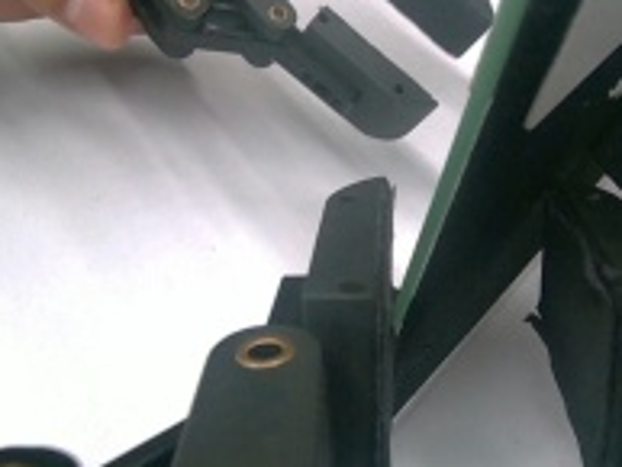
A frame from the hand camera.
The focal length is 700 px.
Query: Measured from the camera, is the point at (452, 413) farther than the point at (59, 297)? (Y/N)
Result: N
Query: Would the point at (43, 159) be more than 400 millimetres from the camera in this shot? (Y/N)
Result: N
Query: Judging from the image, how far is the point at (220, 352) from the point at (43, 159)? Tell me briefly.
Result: Best guess: 208 millimetres.
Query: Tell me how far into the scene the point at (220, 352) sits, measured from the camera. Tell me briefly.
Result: Maybe 70 millimetres.
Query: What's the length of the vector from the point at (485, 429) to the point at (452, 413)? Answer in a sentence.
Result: I'd say 9 millimetres.
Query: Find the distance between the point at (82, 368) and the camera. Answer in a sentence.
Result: The point at (82, 368) sits about 200 millimetres away.
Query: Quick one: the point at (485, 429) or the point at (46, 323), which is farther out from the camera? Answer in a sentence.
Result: That's the point at (46, 323).
